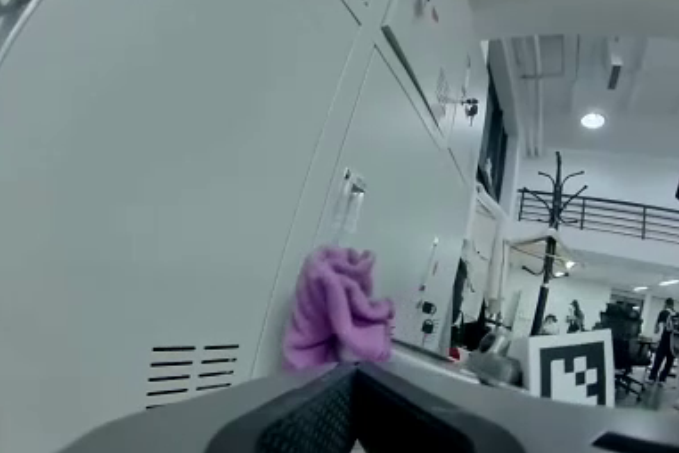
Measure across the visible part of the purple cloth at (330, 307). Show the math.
Actual size ≈ 6.4 cm
Edges: (294, 307), (392, 307)
Apparent size = 392 - 294 = 98 px
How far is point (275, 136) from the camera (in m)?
0.189
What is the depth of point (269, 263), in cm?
20.4
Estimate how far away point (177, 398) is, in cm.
14.8
